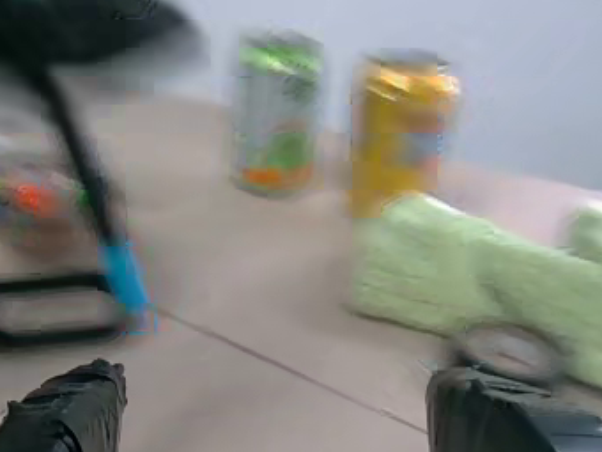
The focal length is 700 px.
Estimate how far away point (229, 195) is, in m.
0.50
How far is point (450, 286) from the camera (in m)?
0.33
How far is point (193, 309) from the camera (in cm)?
36.0
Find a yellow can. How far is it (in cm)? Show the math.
Pixel: (409, 91)
Edges: (354, 126), (442, 146)
Span in the image = sqrt((442 - 354)^2 + (146 - 126)^2) = 90 px
True span ≈ 5.4 cm
Distance from the camera = focal length * true span / span in the image = 700 * 5.4 / 90 = 42.0 cm
